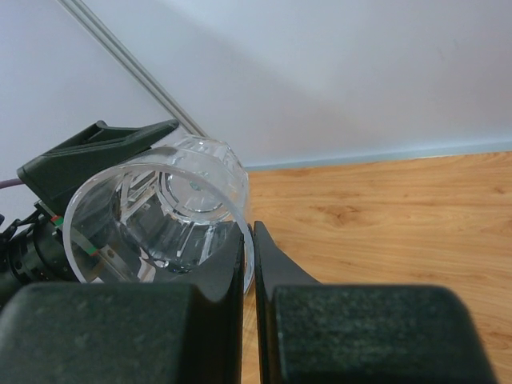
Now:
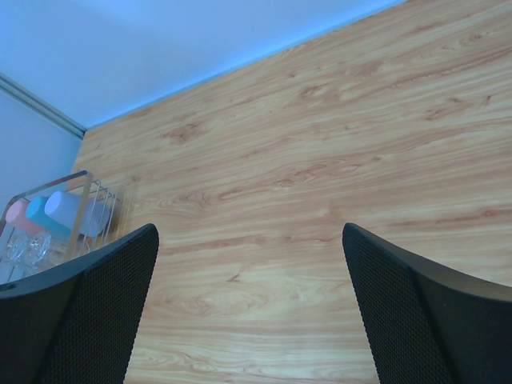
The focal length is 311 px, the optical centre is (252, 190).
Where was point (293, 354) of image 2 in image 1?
out of view
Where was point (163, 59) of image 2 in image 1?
[337, 130]
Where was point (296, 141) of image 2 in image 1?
[495, 286]
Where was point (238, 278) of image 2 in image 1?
out of view
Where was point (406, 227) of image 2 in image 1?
out of view
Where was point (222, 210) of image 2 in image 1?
hidden
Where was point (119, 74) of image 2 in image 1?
[287, 133]
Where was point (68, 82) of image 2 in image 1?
[238, 130]
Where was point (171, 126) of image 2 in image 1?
[328, 200]
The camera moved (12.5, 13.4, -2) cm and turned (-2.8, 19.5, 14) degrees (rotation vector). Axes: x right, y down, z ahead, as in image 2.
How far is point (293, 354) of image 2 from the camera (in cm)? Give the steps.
Match in image 1: out of view, so can't triangulate
Depth by eye ≈ 41.0 cm
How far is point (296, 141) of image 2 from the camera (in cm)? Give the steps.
Match in image 1: (495, 286)
Lens distortion: small
Corrected for the turn = (495, 286) rotated by (2.8, -19.5, -14) degrees = (366, 216)
Disparity in y = 216 − 141 = 75 px
Pixels from centre = 216 − 190 = 26 px
Depth = (focal length × move down − pixels from centre × move ahead) / disparity = (311 × 13.4 − 26 × (-2)) / 75 = (4167.4 − (-52)) / 75 = 4219.4 / 75 = 56.3 cm
